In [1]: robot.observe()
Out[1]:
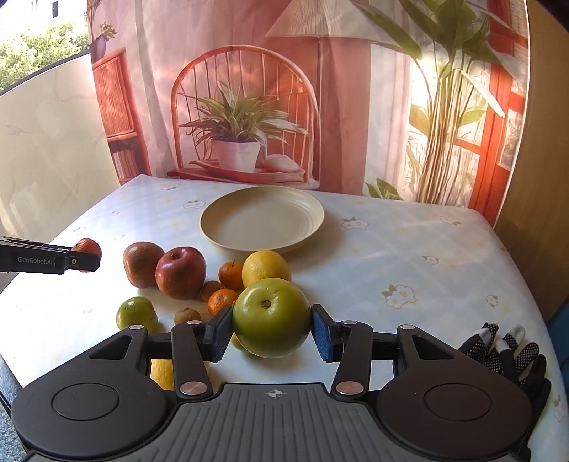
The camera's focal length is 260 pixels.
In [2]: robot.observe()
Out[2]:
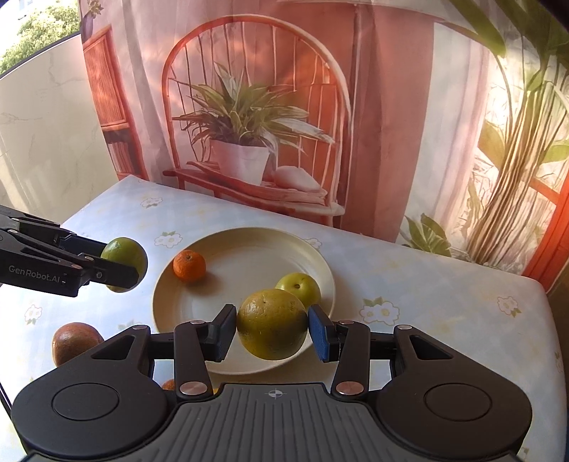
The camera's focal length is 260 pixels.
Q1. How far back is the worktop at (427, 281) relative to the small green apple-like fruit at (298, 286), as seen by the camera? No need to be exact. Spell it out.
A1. Five centimetres

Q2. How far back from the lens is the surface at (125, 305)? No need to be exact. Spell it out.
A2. Twenty-nine centimetres

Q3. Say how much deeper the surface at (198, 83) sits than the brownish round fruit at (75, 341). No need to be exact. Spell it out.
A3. Twenty-three centimetres

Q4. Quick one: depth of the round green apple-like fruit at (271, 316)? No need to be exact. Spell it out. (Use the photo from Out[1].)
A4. Twelve centimetres

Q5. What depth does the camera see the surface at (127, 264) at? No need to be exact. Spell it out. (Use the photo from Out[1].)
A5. Thirty centimetres

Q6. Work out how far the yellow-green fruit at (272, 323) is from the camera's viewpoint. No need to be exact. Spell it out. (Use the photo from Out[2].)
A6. Twelve centimetres

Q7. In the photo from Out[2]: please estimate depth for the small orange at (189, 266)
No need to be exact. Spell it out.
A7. Twenty-nine centimetres

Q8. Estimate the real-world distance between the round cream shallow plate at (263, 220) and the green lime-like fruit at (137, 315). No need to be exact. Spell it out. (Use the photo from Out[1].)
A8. Twenty-five centimetres

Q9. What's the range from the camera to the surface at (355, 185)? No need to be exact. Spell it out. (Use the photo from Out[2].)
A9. Forty-four centimetres

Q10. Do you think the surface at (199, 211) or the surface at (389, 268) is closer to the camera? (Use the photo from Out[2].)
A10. The surface at (389, 268)

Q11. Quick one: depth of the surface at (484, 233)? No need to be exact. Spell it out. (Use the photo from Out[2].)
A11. Thirty-six centimetres

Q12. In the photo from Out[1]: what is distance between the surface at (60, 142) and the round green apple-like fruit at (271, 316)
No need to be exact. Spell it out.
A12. One hundred nineteen centimetres

